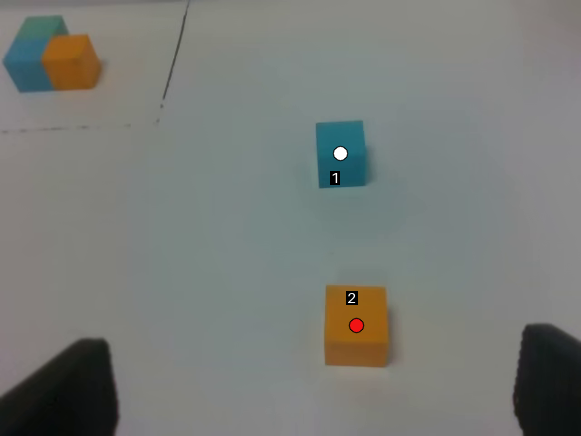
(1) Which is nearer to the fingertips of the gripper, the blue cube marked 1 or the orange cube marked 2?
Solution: the orange cube
